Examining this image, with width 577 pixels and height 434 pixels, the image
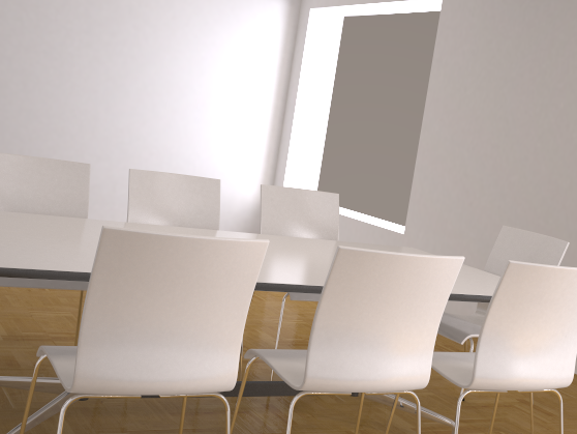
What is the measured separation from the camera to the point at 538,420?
4.50 meters

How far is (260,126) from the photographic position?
9.57 meters

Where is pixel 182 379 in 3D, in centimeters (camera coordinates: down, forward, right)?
(46, 261, -30)

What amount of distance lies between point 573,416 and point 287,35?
19.3ft

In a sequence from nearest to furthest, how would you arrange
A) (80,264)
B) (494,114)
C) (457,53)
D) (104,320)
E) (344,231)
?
(104,320)
(80,264)
(494,114)
(457,53)
(344,231)

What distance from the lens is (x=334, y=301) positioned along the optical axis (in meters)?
2.79

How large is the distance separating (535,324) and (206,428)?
55.5 inches

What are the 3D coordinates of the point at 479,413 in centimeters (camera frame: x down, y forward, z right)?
(97, 447, 94)

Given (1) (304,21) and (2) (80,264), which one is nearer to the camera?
(2) (80,264)

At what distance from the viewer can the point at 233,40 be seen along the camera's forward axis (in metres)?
9.29

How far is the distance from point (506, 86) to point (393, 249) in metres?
2.42

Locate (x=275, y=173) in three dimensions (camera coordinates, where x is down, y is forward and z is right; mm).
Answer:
(-458, 9722, -132)

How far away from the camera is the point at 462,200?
6.83m

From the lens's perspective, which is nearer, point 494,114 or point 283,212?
point 283,212

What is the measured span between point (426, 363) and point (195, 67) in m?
6.60

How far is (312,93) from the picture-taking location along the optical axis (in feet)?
31.2

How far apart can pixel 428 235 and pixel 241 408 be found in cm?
346

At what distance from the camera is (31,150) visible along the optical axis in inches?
339

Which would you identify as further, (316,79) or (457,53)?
(316,79)

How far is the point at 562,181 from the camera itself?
19.4ft

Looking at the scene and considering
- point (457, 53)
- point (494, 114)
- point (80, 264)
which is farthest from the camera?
point (457, 53)

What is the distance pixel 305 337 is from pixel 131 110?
13.5ft

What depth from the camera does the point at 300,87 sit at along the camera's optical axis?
945 centimetres
